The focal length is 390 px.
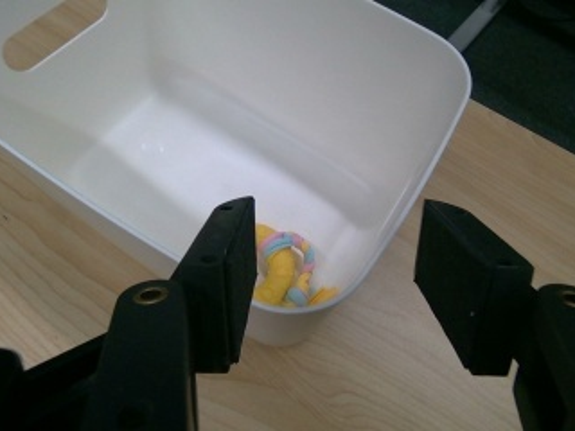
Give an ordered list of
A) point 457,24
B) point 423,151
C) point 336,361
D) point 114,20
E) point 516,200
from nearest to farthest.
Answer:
1. point 423,151
2. point 336,361
3. point 114,20
4. point 516,200
5. point 457,24

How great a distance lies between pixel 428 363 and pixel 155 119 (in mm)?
302

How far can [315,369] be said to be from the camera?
0.273 metres

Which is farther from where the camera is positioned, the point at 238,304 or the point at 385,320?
the point at 385,320

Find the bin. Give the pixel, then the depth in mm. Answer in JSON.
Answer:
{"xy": [284, 72], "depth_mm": 306}

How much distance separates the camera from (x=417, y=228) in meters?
0.321

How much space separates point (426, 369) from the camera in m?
0.275

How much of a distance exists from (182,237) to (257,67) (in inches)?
5.94

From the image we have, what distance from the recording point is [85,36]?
0.284 meters

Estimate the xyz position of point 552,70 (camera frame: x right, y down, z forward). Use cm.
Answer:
(86.8, -47.4, 123.1)

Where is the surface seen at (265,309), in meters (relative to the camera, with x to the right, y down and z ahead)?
(-0.008, 0.034, 0.141)

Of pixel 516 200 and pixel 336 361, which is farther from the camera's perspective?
pixel 516 200

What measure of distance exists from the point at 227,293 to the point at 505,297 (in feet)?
0.173

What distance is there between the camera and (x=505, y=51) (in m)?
1.256

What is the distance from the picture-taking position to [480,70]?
3.986 ft

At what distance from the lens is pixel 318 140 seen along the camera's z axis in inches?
13.17

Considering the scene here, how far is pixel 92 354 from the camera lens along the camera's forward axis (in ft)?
0.216

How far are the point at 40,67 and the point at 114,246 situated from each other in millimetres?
134
